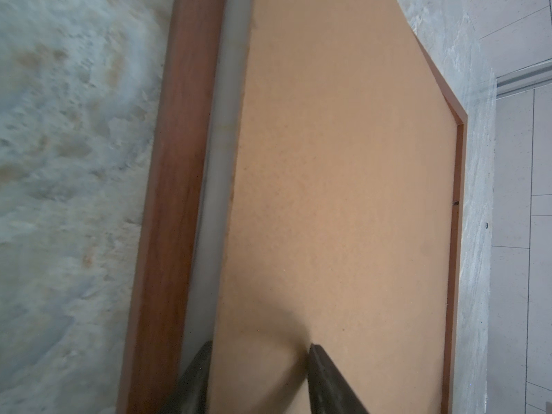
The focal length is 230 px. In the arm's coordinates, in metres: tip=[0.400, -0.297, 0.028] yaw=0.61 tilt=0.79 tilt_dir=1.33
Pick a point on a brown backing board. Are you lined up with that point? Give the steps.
Brown backing board: pixel (150, 364)
Where the gripper would land if lowered vertically: (259, 350)
Offset right in the image ~ -0.038 m
Offset up in the image ~ 0.003 m
Image right, in the arm's axes = (cos(yaw), sin(yaw)) = (cos(0.61), sin(0.61)) = (0.820, 0.573)
Image up, in the arm's axes = (-sin(yaw), cos(yaw)) = (-0.573, 0.820)
Move = offset right * image right + offset up * image up = -0.038 * (0.820, 0.573) + 0.003 * (-0.573, 0.820) = (-0.033, -0.019) m
Goal = tip + move = (0.400, -0.297) + (-0.033, -0.019) = (0.367, -0.316) m
Length of the move = sqrt((-0.033)**2 + (-0.019)**2) = 0.038 m
Lined up (within 0.02 m)? 0.038 >= 0.02, so no
